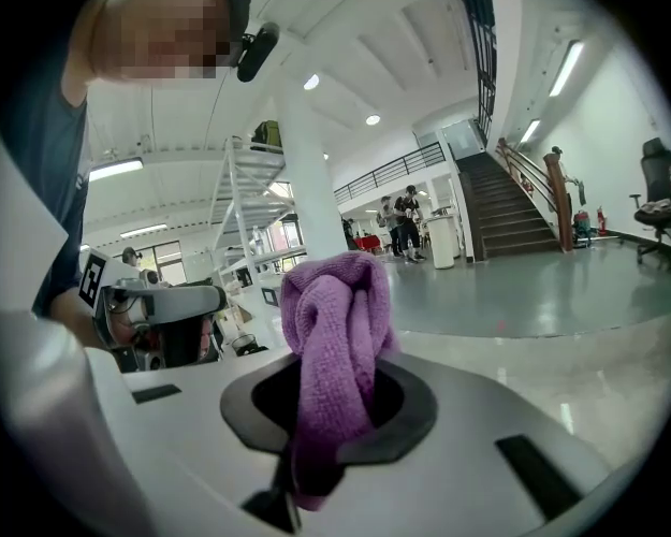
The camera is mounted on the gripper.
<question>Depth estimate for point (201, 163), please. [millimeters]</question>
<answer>Depth: 1990 mm.</answer>
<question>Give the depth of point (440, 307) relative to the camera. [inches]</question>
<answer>I'd estimate 46.3 in.</answer>
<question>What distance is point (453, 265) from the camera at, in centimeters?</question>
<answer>Somewhere near 214.0 cm.</answer>
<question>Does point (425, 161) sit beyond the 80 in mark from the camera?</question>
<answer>yes</answer>
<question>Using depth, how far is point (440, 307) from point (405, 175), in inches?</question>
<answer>Straight line: 248.1 in.</answer>
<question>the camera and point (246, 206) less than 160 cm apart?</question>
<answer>yes</answer>
